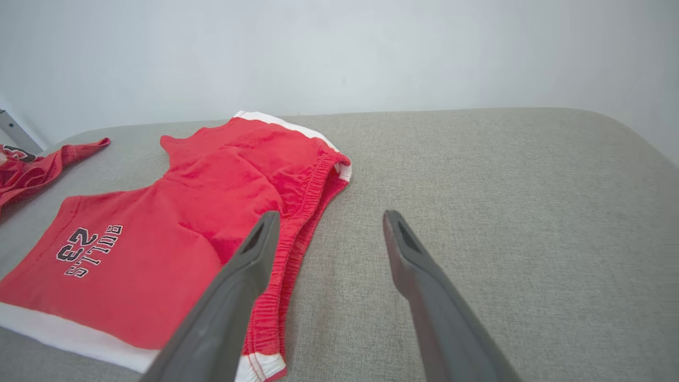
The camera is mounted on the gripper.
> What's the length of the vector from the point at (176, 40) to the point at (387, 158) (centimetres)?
About 54.2 centimetres.
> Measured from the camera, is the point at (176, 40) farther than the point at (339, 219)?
Yes.
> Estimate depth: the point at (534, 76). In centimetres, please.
About 45.8 centimetres.
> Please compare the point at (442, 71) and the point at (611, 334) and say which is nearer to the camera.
The point at (611, 334).
